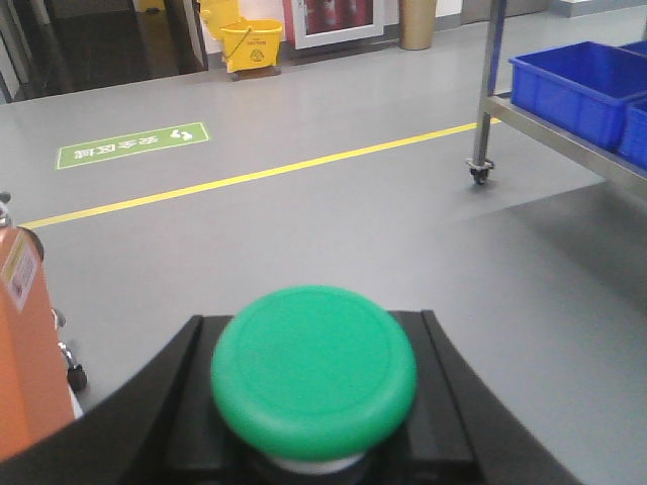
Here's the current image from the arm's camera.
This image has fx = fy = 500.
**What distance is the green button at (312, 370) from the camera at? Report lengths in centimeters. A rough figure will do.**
The distance from the camera to the green button at (312, 370) is 9 centimeters.

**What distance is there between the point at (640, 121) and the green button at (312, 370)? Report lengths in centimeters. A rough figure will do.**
From the point at (640, 121) to the green button at (312, 370) it is 154 centimeters.

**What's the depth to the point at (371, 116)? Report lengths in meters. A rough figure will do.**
In camera coordinates, the point at (371, 116) has a depth of 2.75 meters.

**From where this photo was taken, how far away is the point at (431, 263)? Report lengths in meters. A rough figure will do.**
The range from the camera to the point at (431, 263) is 1.69 meters.

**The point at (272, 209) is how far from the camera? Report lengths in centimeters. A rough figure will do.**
The estimated depth of the point at (272, 209) from the camera is 204 centimeters.

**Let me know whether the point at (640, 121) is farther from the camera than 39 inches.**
Yes.

